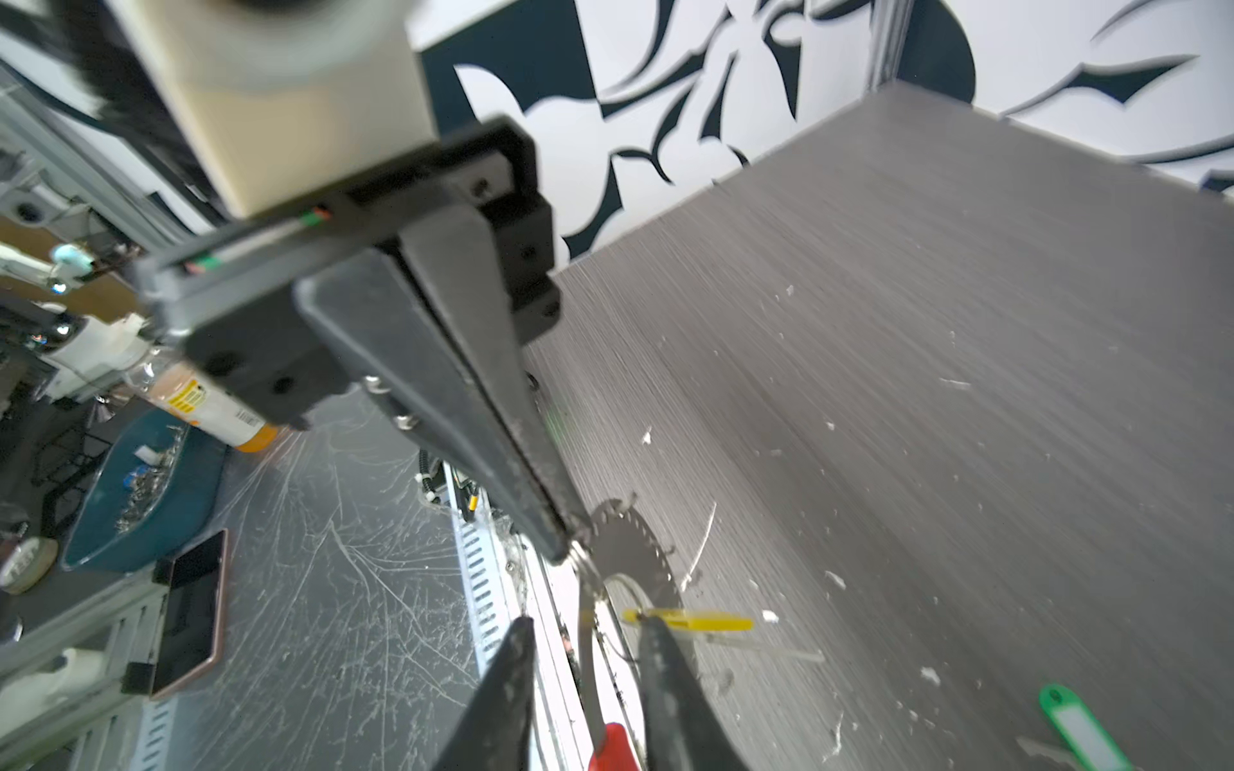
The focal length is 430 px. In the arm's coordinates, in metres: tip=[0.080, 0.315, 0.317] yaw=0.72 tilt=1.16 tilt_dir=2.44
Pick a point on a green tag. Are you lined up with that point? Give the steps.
Green tag: pixel (1090, 743)
Going straight down, the gripper lands at: (712, 717)
Gap right in the picture ≈ 0.223 m
Gap up in the picture ≈ -0.014 m
Picture right, in the arm's axes = (cos(yaw), sin(yaw)) = (cos(0.72), sin(0.72)) = (0.752, 0.659)
Picture up, in the arm's axes = (-sin(yaw), cos(yaw)) = (-0.659, 0.752)
Move = gap right · picture right + gap up · picture up = 0.223 · (0.752, 0.659) + (-0.014) · (-0.659, 0.752) = (0.177, 0.136) m
Goal = tip + move = (0.080, 0.315) + (0.177, 0.136) = (0.257, 0.451) m
Length of the move = √(0.177² + 0.136²) = 0.223 m
Lined up (within 0.02 m)? 0.223 ≥ 0.02, so no
